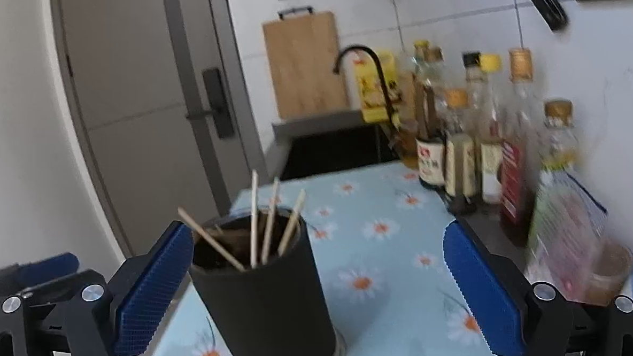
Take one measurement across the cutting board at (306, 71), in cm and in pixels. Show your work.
Real size ≈ 36.1 cm
Edge pixels: (297, 16), (314, 113)
Size in pixels = √((314 - 297)² + (113 - 16)²) = 98 px
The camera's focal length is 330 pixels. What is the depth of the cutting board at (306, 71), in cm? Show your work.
Depth = focal length × real size / size in pixels = 330 × 36.1 / 98 = 121.6 cm
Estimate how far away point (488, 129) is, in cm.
42.4
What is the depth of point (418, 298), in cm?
34.2
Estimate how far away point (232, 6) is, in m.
1.15
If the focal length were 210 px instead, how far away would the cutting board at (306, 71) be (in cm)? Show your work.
Depth = focal length × real size / size in pixels = 210 × 36.1 / 98 = 77.4 cm
